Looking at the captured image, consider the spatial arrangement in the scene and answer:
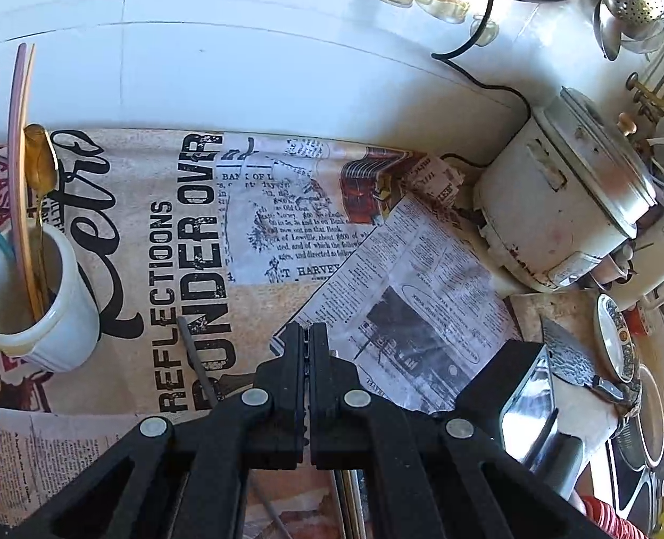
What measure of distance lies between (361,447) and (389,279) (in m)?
0.305

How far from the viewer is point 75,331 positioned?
170 mm

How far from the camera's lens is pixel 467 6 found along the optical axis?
25.4 cm

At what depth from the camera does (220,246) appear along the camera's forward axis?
309mm

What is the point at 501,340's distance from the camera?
39.2 cm

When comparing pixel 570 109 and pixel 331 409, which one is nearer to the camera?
pixel 331 409

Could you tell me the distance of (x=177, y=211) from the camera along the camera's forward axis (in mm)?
308

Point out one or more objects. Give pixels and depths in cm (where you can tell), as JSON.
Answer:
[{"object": "white cup", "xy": [42, 308]}, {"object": "thin grey stick", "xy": [197, 361], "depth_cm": 24.5}, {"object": "gold spoon", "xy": [39, 169], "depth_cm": 13.6}, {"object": "pink stick", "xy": [15, 148]}, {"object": "table", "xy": [121, 382], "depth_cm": 21.0}, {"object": "white rice cooker", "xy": [569, 207], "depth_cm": 34.0}]

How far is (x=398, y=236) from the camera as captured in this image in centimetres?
41.5

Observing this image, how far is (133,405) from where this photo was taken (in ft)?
0.677

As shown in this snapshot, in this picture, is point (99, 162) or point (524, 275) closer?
point (99, 162)

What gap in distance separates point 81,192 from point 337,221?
29.9 centimetres

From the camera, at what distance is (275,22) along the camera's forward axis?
0.235m

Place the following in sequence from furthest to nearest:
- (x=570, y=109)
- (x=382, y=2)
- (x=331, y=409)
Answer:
(x=570, y=109) > (x=382, y=2) > (x=331, y=409)

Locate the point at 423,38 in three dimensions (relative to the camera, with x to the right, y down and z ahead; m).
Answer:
(0.107, -0.255, 0.287)

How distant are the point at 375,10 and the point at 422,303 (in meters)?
0.325

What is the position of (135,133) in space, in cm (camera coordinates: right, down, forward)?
(-19.2, -13.3, 26.0)

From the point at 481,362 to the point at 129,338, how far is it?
379 millimetres
